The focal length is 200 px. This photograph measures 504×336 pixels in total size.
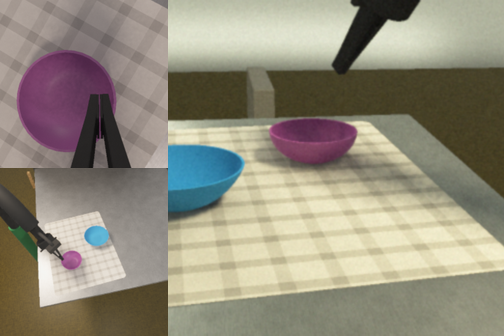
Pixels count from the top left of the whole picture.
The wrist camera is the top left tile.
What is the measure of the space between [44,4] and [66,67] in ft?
0.326

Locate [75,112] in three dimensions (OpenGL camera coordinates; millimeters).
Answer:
(-11, -39, -269)

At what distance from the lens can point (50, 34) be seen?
282 mm

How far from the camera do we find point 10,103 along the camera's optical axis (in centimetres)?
28.9

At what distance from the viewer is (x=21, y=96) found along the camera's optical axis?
24.9cm

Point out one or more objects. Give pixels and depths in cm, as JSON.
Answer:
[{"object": "bowl", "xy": [61, 97], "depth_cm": 27.3}]

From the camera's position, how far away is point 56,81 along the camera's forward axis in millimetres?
274

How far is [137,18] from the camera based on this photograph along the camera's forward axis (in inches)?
10.29

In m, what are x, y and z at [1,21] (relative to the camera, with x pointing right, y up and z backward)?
(-0.120, 0.091, -0.295)

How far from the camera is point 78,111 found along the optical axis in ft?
0.879

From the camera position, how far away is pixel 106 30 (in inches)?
10.55

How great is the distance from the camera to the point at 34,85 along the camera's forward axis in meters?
0.264
